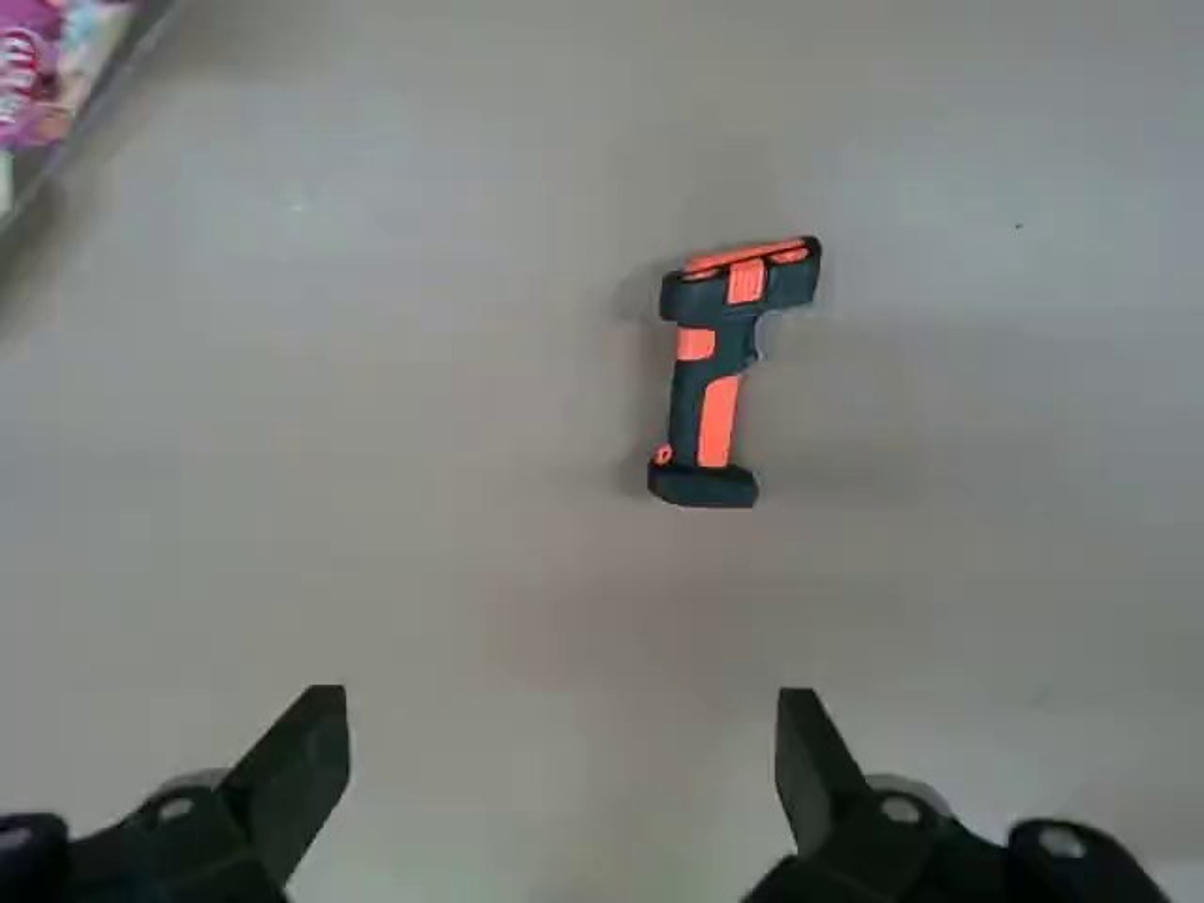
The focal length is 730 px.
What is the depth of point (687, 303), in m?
0.463
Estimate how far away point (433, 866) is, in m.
0.620
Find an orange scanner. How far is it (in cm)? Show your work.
Location: (727, 369)
Edges: (725, 507), (742, 246)
Apparent size = √((742 - 725)² + (507 - 246)²) = 262 px
True size ≈ 17.9 cm
Depth = focal length × true size / apparent size = 730 × 17.9 / 262 = 49.9 cm
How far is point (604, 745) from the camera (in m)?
0.596
